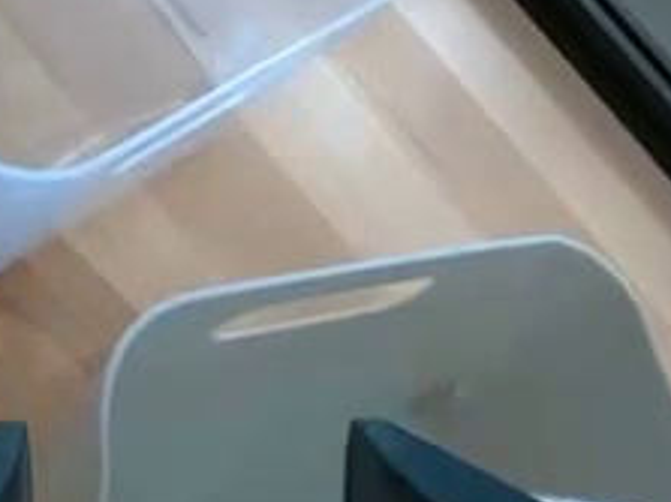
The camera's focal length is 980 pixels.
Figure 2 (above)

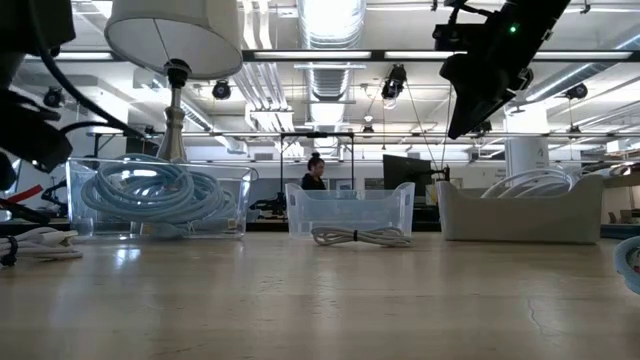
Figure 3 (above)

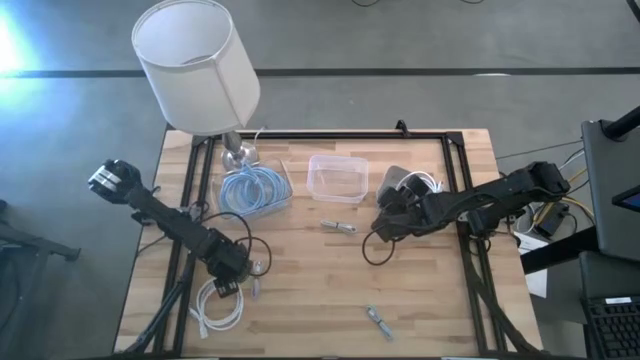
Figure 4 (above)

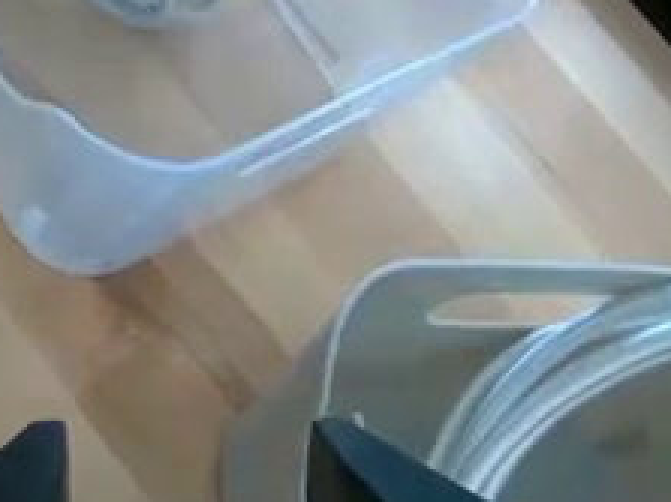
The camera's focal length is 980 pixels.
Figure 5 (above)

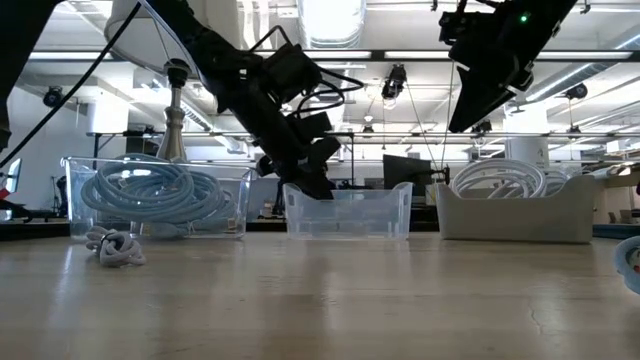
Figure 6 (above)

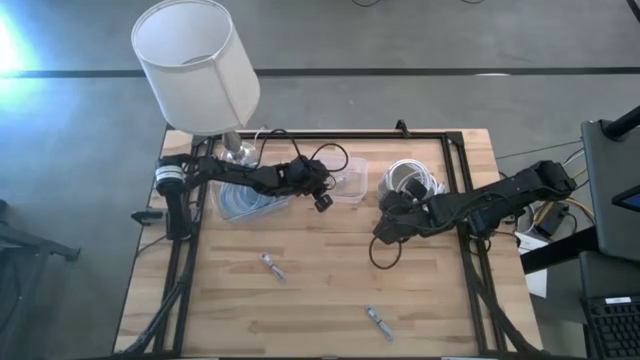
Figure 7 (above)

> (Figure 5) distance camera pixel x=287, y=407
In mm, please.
around 214 mm
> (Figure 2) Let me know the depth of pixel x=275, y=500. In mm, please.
around 262 mm
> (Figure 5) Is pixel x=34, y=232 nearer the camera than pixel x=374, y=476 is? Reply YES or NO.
NO
